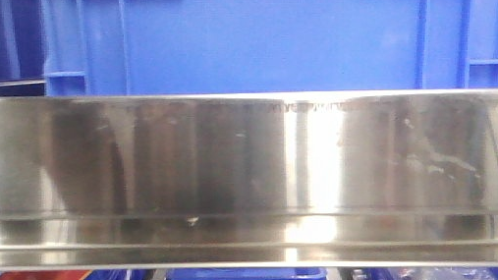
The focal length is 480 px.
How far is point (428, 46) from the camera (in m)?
0.320
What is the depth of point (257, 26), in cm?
31.9
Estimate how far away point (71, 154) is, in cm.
27.6
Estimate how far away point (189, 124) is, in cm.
27.1
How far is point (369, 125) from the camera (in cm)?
26.8
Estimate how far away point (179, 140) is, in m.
0.273
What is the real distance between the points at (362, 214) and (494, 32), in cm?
14.9
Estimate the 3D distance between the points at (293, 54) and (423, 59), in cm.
8.7
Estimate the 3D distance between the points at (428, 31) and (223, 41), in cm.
13.5
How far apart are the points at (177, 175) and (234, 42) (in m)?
0.106
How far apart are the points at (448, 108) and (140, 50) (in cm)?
19.9
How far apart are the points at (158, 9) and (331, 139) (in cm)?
14.8
